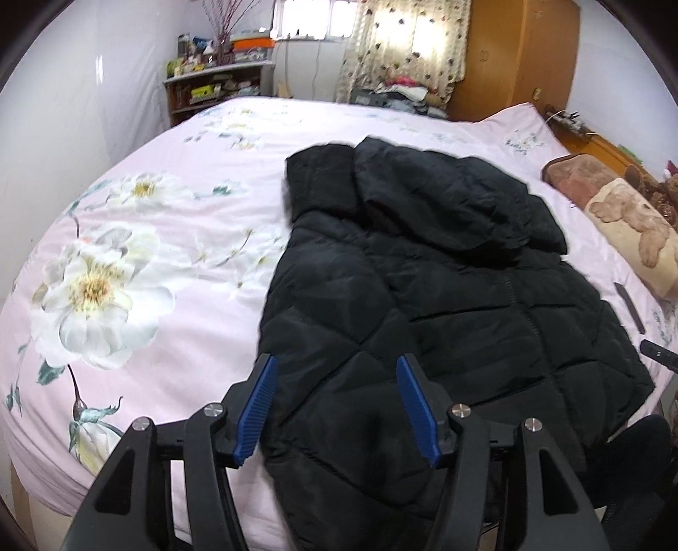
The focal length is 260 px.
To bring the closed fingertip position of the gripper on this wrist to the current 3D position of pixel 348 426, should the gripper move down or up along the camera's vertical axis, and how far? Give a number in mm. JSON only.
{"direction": "down", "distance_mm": 43}

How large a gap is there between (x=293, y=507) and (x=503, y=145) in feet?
4.76

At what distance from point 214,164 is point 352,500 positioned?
0.51 m

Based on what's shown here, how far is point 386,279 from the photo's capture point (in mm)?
235

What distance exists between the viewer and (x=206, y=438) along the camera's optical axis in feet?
0.20

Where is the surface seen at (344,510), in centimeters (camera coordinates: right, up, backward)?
(0.6, -11.7, -10.2)

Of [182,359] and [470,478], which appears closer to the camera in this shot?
[470,478]

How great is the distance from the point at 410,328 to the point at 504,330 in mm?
93

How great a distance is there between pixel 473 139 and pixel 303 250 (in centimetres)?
111.8

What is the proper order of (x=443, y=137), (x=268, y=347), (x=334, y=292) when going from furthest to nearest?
1. (x=443, y=137)
2. (x=334, y=292)
3. (x=268, y=347)

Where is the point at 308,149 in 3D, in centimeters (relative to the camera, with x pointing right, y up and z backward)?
(-3.9, 21.7, -36.0)

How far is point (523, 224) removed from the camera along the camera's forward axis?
0.32m

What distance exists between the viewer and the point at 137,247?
247 mm

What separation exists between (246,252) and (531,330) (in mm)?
312

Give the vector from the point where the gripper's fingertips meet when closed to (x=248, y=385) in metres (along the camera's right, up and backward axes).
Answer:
(-0.033, -0.002, 0.037)

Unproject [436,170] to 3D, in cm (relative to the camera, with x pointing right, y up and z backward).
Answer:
(13.7, 16.1, -30.3)

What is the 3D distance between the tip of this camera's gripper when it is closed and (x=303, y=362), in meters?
0.04

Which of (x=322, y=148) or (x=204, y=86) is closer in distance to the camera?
(x=322, y=148)

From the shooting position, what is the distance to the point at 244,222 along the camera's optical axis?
1.021 ft

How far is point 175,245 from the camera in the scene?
260mm

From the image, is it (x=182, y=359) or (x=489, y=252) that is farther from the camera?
(x=489, y=252)

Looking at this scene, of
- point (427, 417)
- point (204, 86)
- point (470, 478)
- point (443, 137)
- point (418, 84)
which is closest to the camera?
point (470, 478)

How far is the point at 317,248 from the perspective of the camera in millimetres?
242

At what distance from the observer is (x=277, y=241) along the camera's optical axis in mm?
297

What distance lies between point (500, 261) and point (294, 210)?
0.853ft

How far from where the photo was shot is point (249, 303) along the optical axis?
23.4 centimetres

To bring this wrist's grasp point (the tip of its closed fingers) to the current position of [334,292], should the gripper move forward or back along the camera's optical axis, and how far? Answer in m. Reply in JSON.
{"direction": "forward", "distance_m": 0.073}
